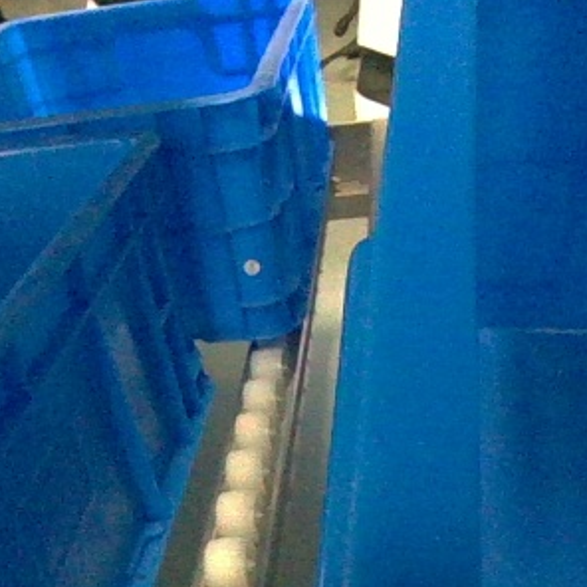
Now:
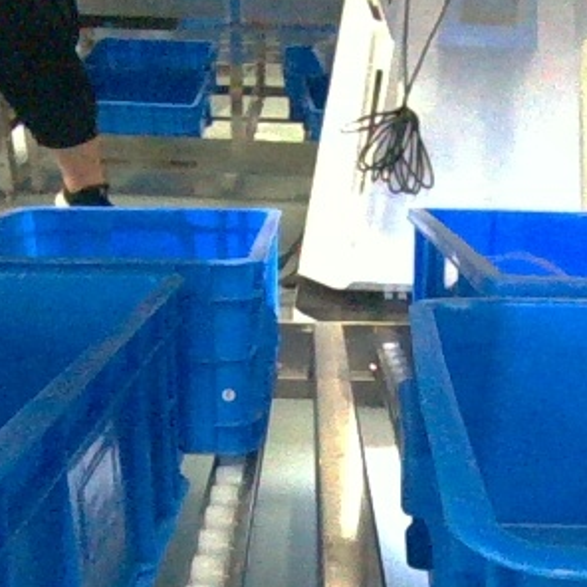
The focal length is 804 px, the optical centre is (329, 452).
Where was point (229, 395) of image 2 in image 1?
[252, 268]
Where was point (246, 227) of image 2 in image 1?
[275, 8]
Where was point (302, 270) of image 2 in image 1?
[361, 40]
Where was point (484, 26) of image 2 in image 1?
out of view
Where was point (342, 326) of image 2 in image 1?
hidden
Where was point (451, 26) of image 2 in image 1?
out of view
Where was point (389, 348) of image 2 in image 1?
hidden
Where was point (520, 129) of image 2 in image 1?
out of view
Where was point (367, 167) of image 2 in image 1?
out of view
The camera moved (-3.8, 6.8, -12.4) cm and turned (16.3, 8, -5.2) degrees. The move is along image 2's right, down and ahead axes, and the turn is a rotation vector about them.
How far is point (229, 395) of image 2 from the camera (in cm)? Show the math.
Same point in image 1: (252, 268)
Lens distortion: small
With the camera's turn undone = (252, 268) rotated by (-16.3, -8, 5.2) degrees = (146, 487)
Shift in y = 487 - 395 = 92 px
Pixels from centre = 487 - 452 = 35 px
Depth = (focal length * move down - pixels from centre * move ahead) / shift = (804 * 6.8 - 35 * (-12.4)) / 92 = (5467.2 - (-434)) / 92 = 5901.2 / 92 = 64.1 cm
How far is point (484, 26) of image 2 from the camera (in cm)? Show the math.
Same point in image 1: out of view, so can't triangulate
Depth: about 118.9 cm
